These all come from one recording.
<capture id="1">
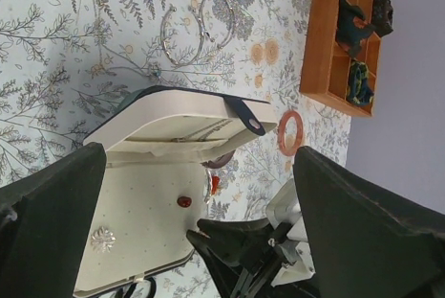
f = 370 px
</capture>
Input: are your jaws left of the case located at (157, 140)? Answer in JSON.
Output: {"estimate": false}
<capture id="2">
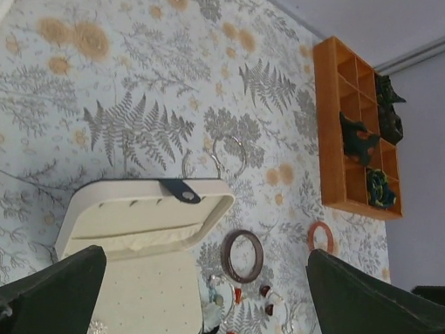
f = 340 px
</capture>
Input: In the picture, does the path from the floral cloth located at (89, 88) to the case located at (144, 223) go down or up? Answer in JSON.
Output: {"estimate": "down"}
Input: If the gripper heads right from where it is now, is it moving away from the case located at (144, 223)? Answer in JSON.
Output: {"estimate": true}
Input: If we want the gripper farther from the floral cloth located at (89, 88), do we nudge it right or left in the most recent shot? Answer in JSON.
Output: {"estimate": "right"}
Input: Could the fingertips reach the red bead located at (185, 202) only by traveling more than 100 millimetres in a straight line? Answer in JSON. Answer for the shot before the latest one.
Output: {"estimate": true}
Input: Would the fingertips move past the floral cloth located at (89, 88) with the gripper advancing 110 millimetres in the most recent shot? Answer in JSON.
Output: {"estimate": false}
